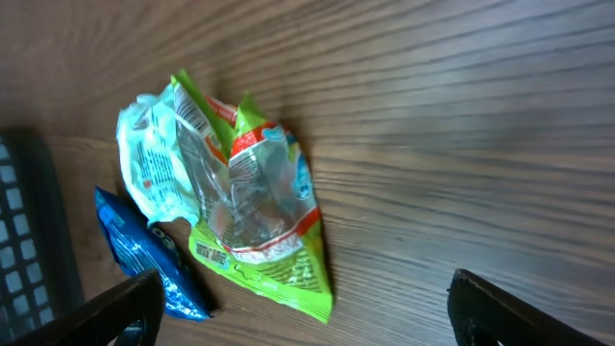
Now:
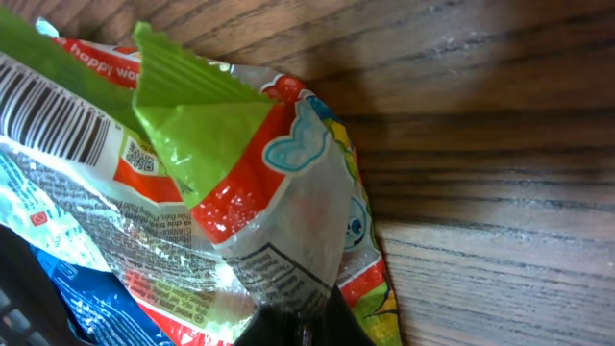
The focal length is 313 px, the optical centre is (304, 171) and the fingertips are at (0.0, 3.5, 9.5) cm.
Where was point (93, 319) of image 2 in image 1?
[127, 253]
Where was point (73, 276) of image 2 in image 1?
[121, 225]
